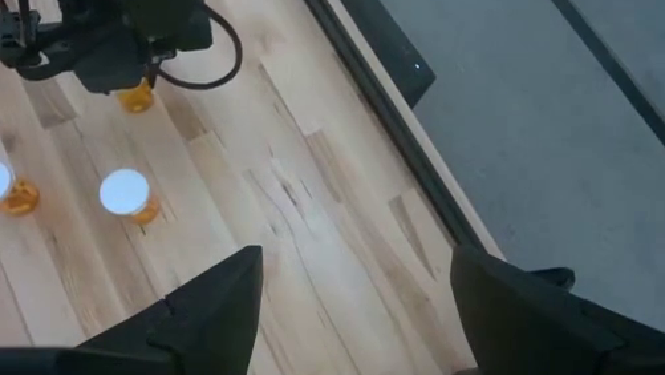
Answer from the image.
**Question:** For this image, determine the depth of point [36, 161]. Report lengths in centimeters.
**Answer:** 46.0 cm or so.

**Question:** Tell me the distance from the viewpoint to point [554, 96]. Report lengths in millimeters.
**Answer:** The camera is 1658 mm from point [554, 96].

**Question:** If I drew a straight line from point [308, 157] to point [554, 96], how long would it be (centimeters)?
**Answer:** approx 146.7 cm

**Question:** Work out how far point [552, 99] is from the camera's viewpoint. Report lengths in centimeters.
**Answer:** The depth is 165.5 cm.

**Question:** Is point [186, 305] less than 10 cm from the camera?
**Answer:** yes

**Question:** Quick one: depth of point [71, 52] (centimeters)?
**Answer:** I'd say 34.8 cm.

